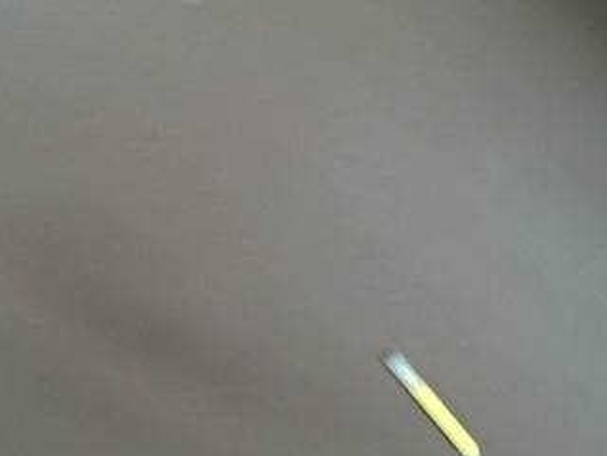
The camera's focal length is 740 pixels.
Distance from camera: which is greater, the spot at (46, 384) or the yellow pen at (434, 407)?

The yellow pen at (434, 407).

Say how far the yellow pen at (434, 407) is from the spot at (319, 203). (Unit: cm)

21.5 centimetres.

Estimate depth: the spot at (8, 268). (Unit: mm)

506 millimetres.

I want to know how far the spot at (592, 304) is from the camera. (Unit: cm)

66.8 centimetres.

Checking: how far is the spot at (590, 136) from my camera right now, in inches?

24.5 inches.

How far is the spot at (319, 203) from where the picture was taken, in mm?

566 millimetres.

